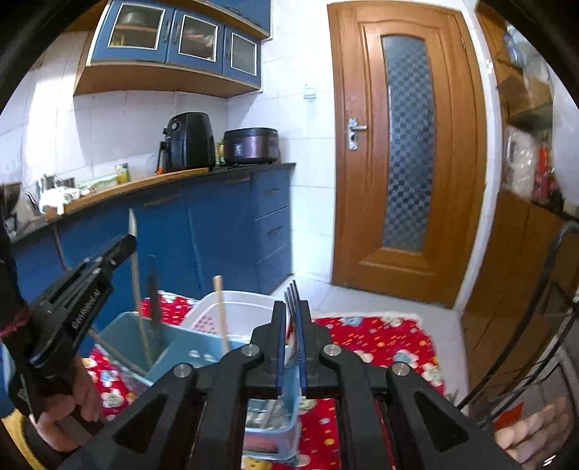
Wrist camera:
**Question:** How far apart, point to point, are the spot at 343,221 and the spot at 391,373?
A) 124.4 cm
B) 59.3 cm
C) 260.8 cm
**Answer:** A) 124.4 cm

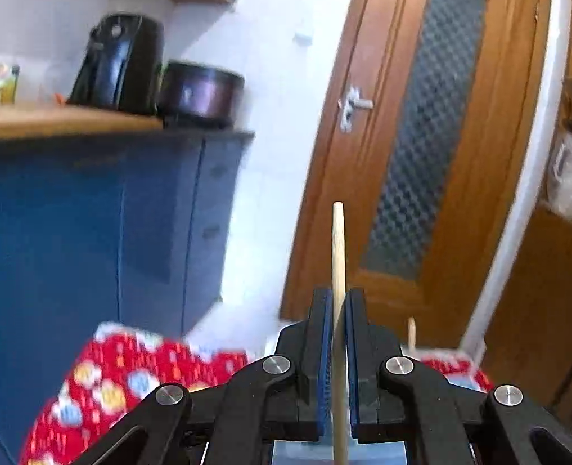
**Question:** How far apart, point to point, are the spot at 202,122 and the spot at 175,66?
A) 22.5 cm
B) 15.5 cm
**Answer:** A) 22.5 cm

